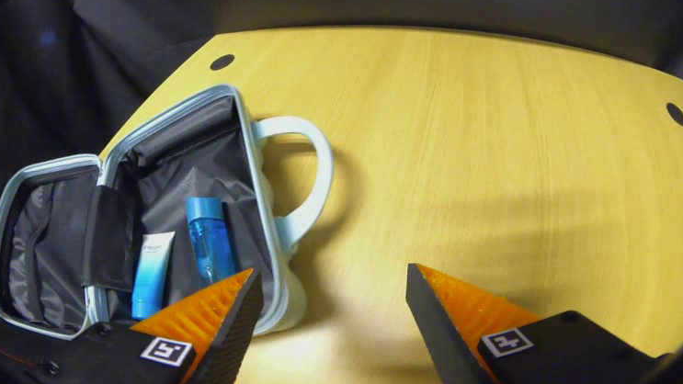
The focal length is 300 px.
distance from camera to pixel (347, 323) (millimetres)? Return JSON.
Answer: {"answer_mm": 257}
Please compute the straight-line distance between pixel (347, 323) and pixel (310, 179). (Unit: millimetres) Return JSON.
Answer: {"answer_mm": 188}
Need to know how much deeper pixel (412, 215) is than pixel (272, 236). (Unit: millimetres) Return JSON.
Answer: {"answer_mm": 78}
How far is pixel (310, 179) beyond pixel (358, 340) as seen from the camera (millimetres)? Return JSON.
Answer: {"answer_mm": 100}
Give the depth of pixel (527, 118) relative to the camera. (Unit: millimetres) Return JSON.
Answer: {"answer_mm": 330}
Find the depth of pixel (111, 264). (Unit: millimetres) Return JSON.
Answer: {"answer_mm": 241}
